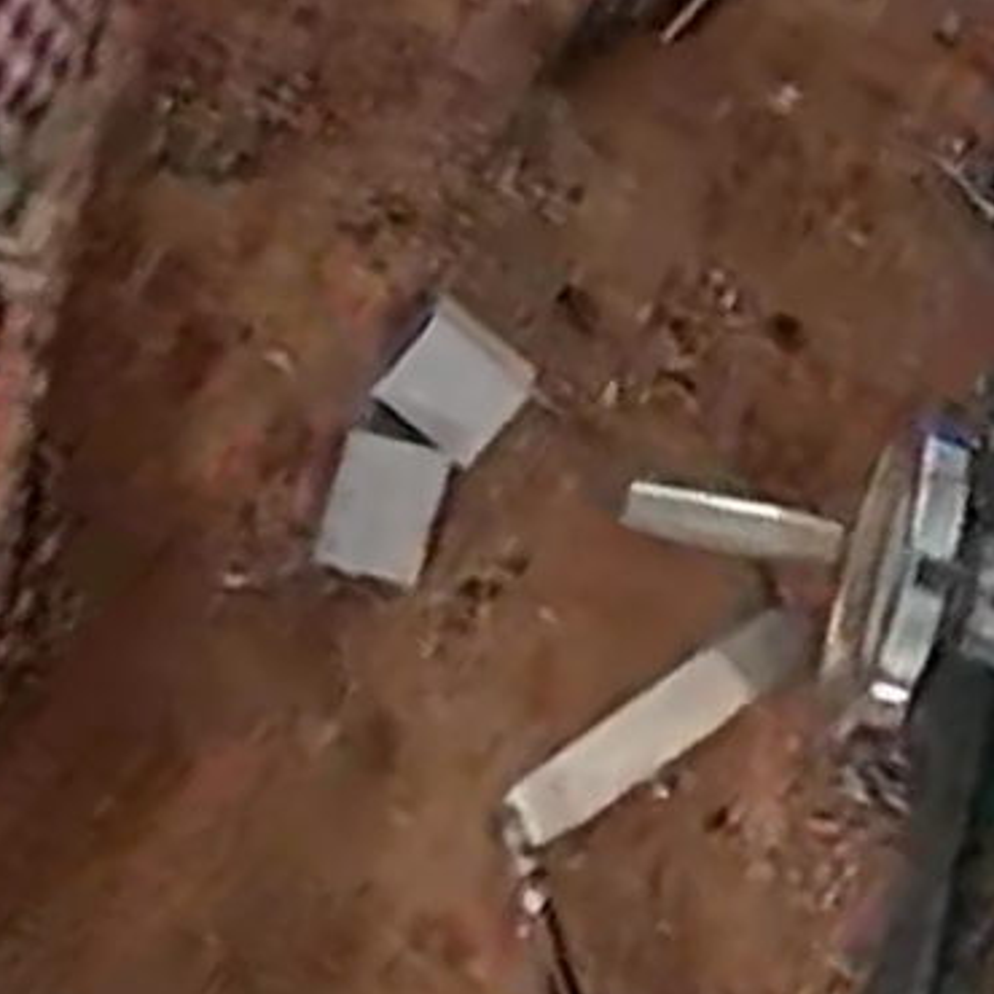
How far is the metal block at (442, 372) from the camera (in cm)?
60.8
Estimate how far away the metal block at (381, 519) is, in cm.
59.8
